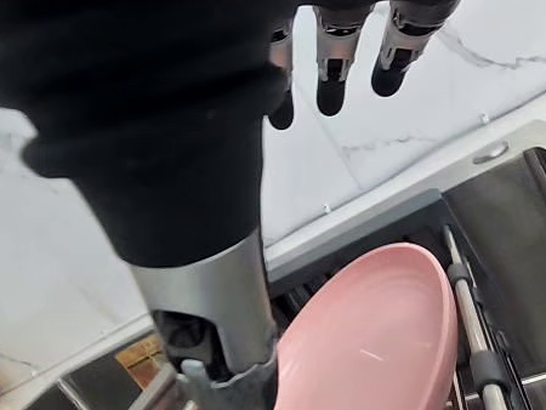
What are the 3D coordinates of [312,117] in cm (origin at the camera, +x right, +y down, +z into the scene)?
(4.9, -10.7, 45.5)

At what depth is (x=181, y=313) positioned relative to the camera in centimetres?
6.5

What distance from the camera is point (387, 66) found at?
174 mm

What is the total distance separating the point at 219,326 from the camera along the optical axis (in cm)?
6.7

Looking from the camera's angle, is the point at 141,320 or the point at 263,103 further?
the point at 141,320

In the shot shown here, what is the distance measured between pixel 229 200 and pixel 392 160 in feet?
1.361

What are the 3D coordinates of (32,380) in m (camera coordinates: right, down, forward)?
(-0.446, 0.326, 0.666)

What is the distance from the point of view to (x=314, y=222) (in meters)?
0.469

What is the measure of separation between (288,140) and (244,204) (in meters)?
0.420

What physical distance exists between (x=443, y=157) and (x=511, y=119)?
0.243ft

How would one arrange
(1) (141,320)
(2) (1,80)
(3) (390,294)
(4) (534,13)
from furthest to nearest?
(1) (141,320) > (4) (534,13) > (3) (390,294) > (2) (1,80)

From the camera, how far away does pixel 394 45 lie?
14.9cm

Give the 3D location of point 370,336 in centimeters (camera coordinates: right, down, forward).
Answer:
(6.4, 8.7, 23.7)

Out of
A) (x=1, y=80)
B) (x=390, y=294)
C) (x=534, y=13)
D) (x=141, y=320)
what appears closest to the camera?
(x=1, y=80)

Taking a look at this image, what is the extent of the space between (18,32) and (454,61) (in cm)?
44.2

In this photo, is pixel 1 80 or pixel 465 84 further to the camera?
pixel 465 84

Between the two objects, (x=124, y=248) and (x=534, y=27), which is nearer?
(x=124, y=248)

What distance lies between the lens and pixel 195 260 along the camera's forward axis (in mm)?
60

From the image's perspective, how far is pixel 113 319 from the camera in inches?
23.83

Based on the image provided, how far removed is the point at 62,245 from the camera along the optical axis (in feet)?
1.881

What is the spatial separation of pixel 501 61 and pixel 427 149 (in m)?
0.111

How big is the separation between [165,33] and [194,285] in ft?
0.126

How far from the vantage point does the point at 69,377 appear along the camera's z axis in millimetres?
574
